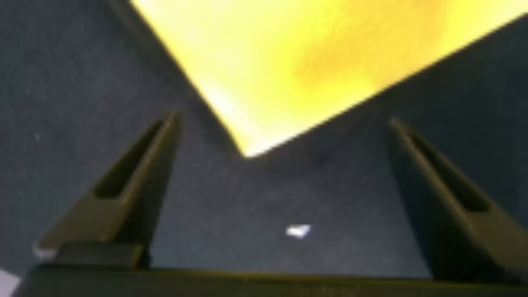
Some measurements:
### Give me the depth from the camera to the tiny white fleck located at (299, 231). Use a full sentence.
Along the camera's viewing axis, the tiny white fleck located at (299, 231) is 19.1 centimetres out.

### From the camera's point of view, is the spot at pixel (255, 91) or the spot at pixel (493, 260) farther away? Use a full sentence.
Of the spot at pixel (493, 260) and the spot at pixel (255, 91), the more remote from the camera is the spot at pixel (255, 91).

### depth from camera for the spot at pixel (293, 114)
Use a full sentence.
The z-distance from the camera to the spot at pixel (293, 114) is 14.2 centimetres.

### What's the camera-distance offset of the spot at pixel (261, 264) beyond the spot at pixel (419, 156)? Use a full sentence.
Taking the spot at pixel (419, 156) as the reference, the spot at pixel (261, 264) is farther away by 12.0 centimetres.

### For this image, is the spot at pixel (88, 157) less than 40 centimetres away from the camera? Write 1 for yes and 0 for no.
1

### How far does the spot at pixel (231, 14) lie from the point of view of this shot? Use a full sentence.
The picture puts the spot at pixel (231, 14) at a depth of 11.8 centimetres.

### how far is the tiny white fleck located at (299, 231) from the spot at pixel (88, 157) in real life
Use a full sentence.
From the spot at pixel (88, 157) to the tiny white fleck located at (299, 231) it is 14.9 centimetres.

